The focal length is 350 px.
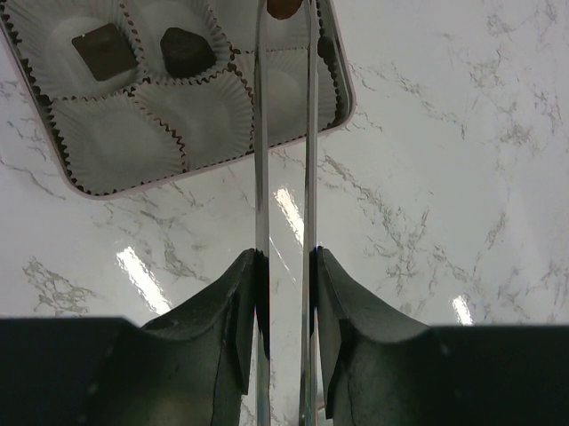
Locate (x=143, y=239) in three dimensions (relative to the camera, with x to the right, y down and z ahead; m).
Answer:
(-0.107, 0.018, 0.255)

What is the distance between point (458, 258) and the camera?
0.34 meters

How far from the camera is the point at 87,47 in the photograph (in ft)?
0.67

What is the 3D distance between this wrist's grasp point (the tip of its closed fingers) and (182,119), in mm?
127

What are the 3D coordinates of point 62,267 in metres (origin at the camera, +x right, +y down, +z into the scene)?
(-0.159, 0.037, 0.242)

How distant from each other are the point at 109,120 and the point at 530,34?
1.226ft

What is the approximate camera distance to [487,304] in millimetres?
357

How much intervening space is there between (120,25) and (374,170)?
0.21m

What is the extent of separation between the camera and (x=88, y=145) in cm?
20.8

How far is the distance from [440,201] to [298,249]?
143mm

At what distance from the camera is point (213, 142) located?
23.0cm

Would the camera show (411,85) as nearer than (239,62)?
No

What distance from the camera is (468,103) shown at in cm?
31.7

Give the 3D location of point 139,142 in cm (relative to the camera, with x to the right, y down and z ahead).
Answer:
(-9.5, -4.5, 21.8)

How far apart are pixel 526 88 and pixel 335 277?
34.2 cm

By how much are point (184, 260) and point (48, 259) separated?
3.59 inches

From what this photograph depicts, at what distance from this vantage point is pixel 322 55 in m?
0.24

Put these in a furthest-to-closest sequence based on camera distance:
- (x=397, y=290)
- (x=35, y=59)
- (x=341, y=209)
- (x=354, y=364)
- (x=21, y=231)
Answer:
(x=397, y=290) > (x=341, y=209) > (x=21, y=231) > (x=35, y=59) > (x=354, y=364)

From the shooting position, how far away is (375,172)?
11.82 inches

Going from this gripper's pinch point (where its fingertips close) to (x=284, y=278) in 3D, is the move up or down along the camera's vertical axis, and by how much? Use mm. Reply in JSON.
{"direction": "down", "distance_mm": 34}

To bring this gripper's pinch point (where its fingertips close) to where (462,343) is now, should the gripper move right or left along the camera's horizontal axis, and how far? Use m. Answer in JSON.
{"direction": "right", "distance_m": 0.018}

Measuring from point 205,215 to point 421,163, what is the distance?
0.19m

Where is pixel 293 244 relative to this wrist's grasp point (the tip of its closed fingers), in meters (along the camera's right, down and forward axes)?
(0.005, 0.006, 0.139)

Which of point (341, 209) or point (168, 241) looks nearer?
point (168, 241)

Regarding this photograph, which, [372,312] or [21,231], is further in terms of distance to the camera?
[21,231]

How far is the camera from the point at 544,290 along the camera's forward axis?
376 mm

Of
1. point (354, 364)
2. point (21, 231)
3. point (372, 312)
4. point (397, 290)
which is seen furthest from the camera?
point (397, 290)
